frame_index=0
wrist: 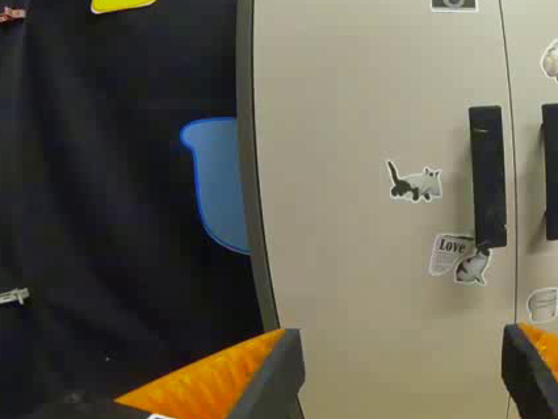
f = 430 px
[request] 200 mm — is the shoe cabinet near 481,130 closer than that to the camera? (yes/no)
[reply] no
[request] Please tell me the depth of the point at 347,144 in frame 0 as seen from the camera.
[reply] 395 mm
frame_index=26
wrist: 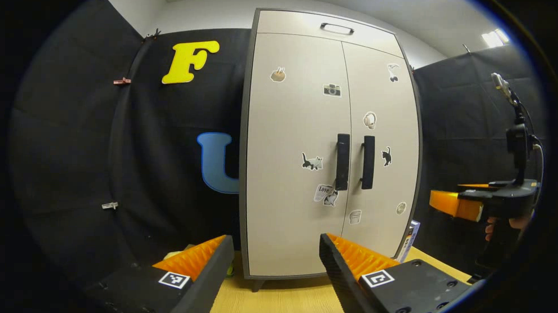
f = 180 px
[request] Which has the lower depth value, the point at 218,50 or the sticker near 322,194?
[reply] the sticker near 322,194
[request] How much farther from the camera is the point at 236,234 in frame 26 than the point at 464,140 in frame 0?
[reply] 441 mm
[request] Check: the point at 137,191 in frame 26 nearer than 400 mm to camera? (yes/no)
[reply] no
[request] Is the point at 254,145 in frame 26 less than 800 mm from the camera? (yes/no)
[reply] yes
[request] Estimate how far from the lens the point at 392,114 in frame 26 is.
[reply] 436 mm
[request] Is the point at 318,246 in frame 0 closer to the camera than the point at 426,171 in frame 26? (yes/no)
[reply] yes
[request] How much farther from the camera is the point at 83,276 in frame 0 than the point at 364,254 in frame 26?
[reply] 847 mm
